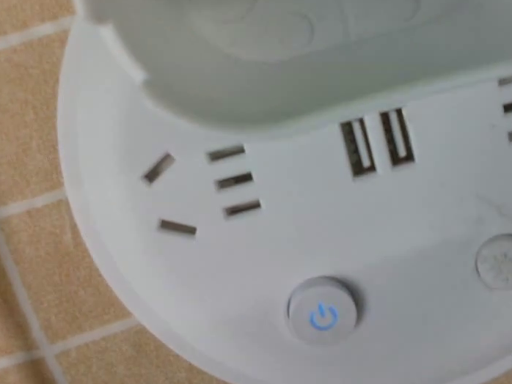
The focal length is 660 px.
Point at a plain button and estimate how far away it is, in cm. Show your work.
Position in the image: (503, 261)
Endpoints: (500, 289), (508, 234)
Size in the image = √((508 - 500)² + (289 - 234)²) = 56 px
True size ≈ 1.4 cm
Distance = focal length × true size / size in the image = 660 × 1.4 / 56 = 16.5 cm
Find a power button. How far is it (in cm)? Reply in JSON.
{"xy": [322, 311], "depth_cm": 14.9}
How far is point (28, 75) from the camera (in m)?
0.164
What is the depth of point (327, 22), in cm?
14.0
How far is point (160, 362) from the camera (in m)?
0.184
